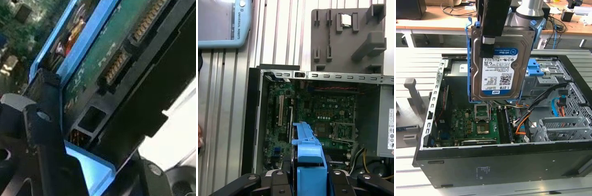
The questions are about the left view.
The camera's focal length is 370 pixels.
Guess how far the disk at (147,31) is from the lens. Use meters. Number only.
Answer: 0.119
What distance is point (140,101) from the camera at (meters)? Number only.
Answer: 0.125
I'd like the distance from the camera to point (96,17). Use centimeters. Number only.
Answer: 15.0
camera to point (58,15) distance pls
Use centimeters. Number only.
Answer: 44.2
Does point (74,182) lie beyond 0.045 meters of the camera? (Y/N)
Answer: Y
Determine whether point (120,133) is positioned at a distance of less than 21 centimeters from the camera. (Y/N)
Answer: Y
